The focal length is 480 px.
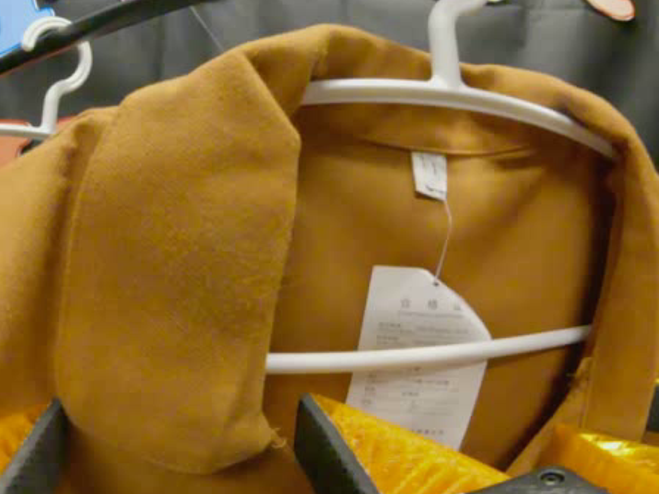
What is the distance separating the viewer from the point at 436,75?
0.137m

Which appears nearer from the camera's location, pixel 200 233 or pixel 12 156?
pixel 200 233

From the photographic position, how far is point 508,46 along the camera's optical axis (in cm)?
66.7

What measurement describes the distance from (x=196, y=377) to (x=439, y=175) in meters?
0.104

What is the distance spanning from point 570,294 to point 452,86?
98 mm

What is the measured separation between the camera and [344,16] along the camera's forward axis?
0.665m

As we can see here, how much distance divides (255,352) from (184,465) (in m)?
0.037

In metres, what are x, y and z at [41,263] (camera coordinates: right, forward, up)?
(-0.066, 0.097, -0.006)

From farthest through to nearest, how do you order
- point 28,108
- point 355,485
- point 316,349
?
point 28,108
point 316,349
point 355,485

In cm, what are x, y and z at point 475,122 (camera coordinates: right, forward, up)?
(5.2, 15.3, 4.5)

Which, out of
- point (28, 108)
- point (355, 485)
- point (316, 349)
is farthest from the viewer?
point (28, 108)

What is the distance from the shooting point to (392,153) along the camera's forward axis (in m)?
0.151

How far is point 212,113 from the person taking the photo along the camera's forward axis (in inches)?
3.98

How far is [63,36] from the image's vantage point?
220 millimetres

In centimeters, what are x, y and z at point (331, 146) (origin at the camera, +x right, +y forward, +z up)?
(0.1, 14.4, 3.5)

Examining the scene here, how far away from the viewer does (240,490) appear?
0.121 m

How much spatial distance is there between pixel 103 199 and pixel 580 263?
0.537ft

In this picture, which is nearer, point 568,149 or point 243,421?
point 243,421

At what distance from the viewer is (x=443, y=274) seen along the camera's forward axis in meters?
0.160

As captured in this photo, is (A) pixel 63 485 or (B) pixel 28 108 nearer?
(A) pixel 63 485

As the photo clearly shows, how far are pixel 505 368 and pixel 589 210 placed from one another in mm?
72

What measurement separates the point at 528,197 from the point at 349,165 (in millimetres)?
70

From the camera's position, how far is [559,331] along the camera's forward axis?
0.163 metres
